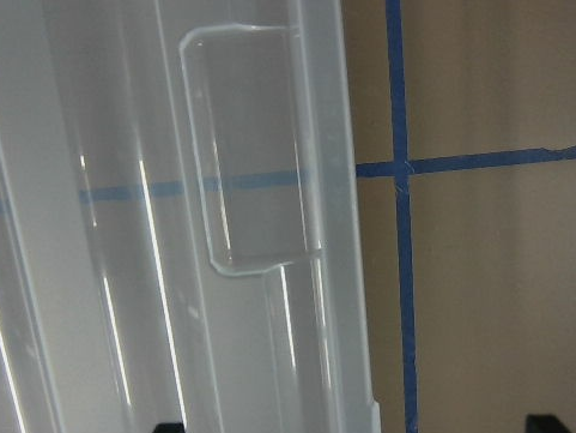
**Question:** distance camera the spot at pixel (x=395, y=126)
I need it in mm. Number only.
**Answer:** 378

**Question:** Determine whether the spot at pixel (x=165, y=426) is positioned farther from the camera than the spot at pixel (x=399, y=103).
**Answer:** no

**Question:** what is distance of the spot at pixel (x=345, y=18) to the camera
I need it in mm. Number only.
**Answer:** 364

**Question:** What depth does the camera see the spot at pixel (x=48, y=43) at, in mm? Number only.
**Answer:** 365

